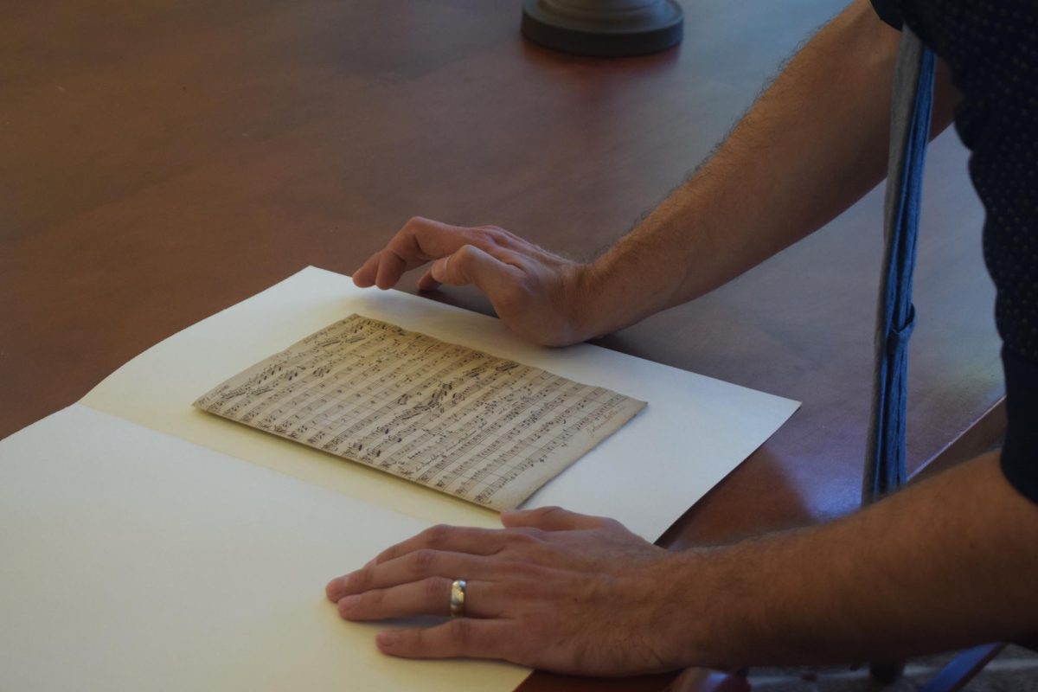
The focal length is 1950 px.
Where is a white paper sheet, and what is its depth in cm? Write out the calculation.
Pixel: (591, 485)
Edge pixels: (103, 381), (757, 444)
Size in pixels = √((757 - 103)² + (444 - 381)²) = 657 px
Real size ≈ 39.6 cm
Depth = focal length · real size / size in pixels = 1950 · 39.6 / 657 = 117.5 cm
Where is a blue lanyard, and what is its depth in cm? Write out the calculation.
Pixel: (900, 266)
Edge pixels: (875, 499), (913, 35)
Size in pixels = √((913 - 875)² + (499 - 35)²) = 466 px
Real size ≈ 26.6 cm
Depth = focal length · real size / size in pixels = 1950 · 26.6 / 466 = 111.3 cm
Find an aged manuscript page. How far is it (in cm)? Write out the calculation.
Pixel: (422, 411)
Edge pixels: (198, 399), (616, 430)
Size in pixels = √((616 - 198)² + (430 - 399)²) = 419 px
Real size ≈ 25.0 cm
Depth = focal length · real size / size in pixels = 1950 · 25.0 / 419 = 116.3 cm
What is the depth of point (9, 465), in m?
1.10
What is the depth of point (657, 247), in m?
1.29
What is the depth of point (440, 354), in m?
1.24
